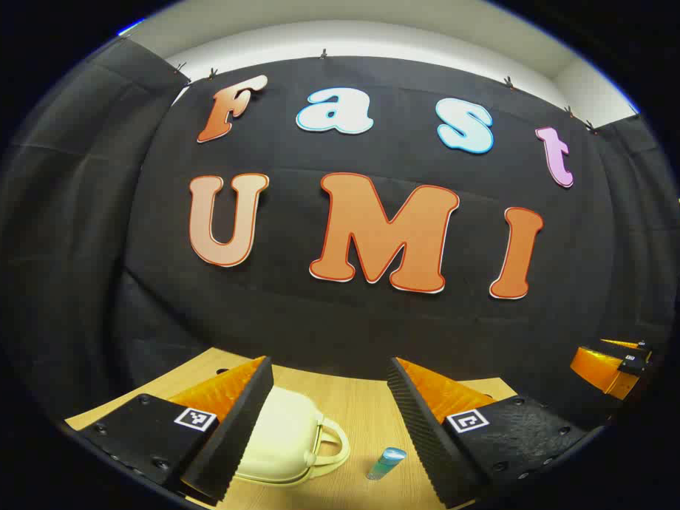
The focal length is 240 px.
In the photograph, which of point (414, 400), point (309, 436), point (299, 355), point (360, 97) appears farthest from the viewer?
point (299, 355)

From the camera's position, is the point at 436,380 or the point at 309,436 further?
the point at 309,436

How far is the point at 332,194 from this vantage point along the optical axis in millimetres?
615

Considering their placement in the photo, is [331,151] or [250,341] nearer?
[331,151]

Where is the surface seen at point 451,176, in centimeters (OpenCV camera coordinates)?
(32.1, -25.6, 59.0)

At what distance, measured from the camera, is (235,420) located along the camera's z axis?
0.066 meters

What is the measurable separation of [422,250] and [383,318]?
0.250 metres

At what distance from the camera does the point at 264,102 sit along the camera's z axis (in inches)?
23.99

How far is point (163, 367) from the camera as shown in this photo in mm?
700

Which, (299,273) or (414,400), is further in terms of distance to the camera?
(299,273)

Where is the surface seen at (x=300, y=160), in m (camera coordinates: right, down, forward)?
(-0.110, -0.306, 0.614)

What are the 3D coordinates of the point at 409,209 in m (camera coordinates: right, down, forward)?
(0.187, -0.138, 0.603)

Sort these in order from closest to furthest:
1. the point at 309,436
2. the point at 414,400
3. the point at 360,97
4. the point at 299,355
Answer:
the point at 414,400 < the point at 309,436 < the point at 360,97 < the point at 299,355

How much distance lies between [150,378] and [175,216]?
0.823 metres

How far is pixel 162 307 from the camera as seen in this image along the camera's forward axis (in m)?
0.742

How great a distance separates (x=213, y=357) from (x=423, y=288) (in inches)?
31.22

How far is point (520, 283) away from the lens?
0.587m

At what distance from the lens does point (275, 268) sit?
26.10 inches

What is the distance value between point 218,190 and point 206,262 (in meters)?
0.263

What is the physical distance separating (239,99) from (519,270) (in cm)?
113.4

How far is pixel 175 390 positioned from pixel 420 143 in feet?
3.576

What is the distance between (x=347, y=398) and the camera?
620mm

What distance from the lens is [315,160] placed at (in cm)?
61.2
